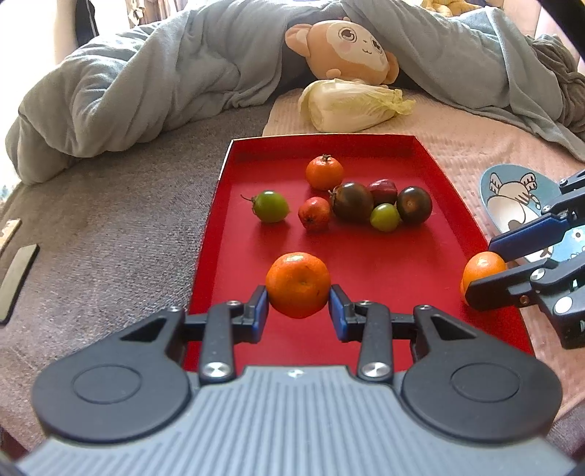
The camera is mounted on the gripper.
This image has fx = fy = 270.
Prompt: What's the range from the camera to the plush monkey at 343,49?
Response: 15.8 inches

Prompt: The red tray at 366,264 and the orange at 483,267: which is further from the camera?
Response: the red tray

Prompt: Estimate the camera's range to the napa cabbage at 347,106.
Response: 13.9 inches

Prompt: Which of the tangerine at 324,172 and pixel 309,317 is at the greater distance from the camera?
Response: the tangerine at 324,172

